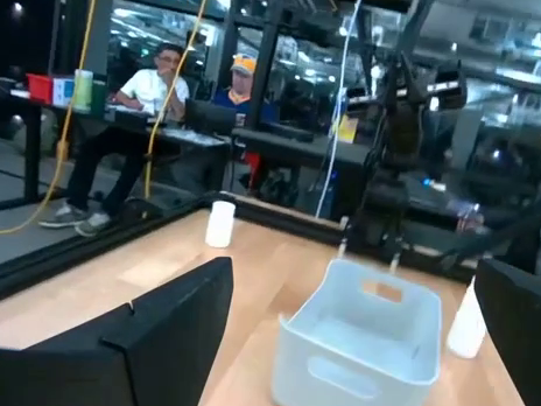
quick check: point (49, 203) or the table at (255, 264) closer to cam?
the table at (255, 264)

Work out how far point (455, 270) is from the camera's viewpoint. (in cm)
72.7cm

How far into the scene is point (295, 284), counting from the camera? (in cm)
57.9cm

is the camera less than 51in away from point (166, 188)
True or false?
false

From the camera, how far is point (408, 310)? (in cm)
46.2cm

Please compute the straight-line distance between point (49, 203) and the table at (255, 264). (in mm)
2827mm

